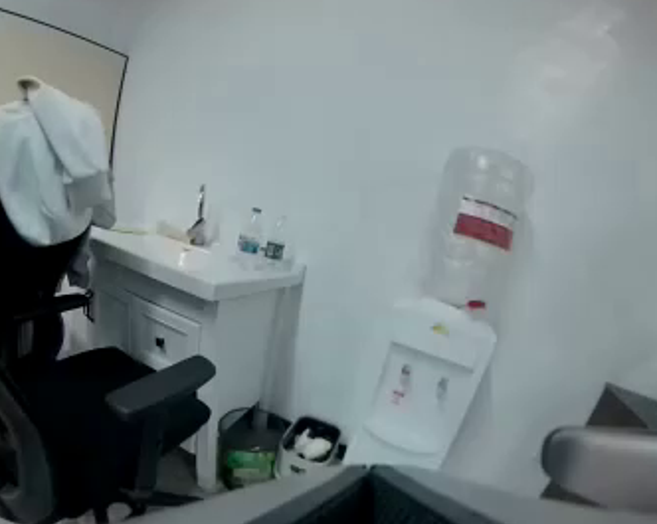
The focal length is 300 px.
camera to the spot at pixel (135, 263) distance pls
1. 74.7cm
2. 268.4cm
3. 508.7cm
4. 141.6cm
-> 1
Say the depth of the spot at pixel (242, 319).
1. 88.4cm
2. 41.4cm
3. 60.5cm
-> 1
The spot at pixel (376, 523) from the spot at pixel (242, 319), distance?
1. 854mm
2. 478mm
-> 1
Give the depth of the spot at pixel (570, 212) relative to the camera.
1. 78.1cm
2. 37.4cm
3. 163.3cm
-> 1
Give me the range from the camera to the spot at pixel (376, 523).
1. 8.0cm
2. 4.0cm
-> 1
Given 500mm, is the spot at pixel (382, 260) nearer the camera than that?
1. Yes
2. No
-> 2
